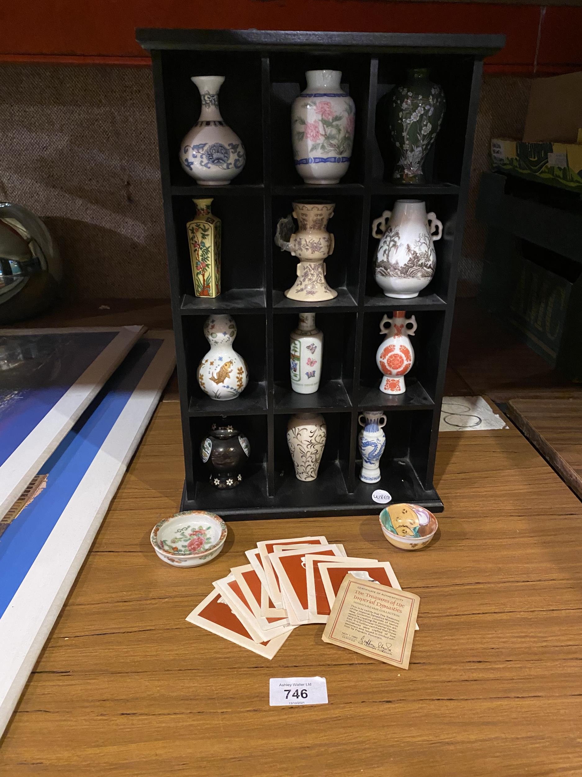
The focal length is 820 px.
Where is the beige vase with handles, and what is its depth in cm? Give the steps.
Pixel: (405, 249)
Endpoints: (399, 298), (411, 199)
Span in the image = sqrt((411 - 399)^2 + (298 - 199)^2) = 100 px
Physical span ≈ 8.0 cm
Depth = focal length * physical span / span in the image = 820 * 8.0 / 100 = 65.6 cm
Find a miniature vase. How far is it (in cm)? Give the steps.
Pixel: (414, 123)
Endpoints: (407, 182), (421, 67)
Span in the image = sqrt((421 - 407)^2 + (182 - 67)^2) = 116 px
Physical span ≈ 8.9 cm
Depth = focal length * physical span / span in the image = 820 * 8.9 / 116 = 62.9 cm
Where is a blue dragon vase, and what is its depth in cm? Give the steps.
Pixel: (211, 140)
Endpoints: (206, 75), (215, 186)
Span in the image = sqrt((215 - 206)^2 + (186 - 75)^2) = 111 px
Physical span ≈ 8.4 cm
Depth = focal length * physical span / span in the image = 820 * 8.4 / 111 = 62.1 cm
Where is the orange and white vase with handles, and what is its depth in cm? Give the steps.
Pixel: (396, 351)
Endpoints: (391, 393), (399, 310)
Span in the image = sqrt((399 - 391)^2 + (393 - 310)^2) = 83 px
Physical span ≈ 7.2 cm
Depth = focal length * physical span / span in the image = 820 * 7.2 / 83 = 71.1 cm
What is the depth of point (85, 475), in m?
0.77
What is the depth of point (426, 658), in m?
0.58
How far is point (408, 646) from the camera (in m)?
0.59
